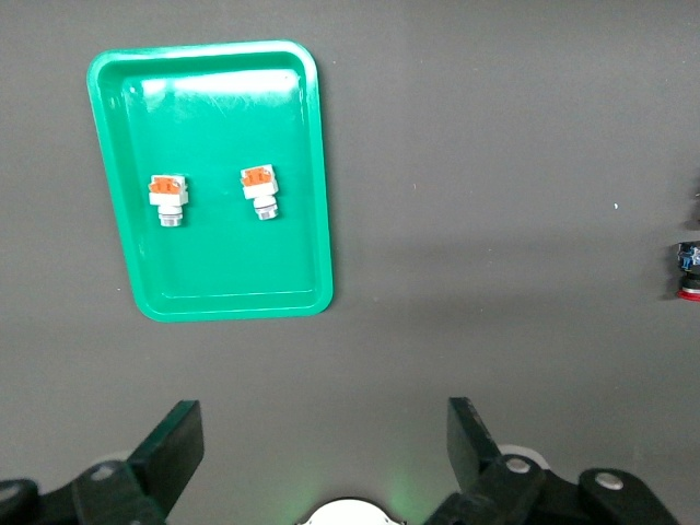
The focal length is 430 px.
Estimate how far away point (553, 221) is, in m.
0.55
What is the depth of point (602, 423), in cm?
64.1
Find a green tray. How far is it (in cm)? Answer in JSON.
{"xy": [202, 114], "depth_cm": 51.5}
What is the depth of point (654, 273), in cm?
57.1
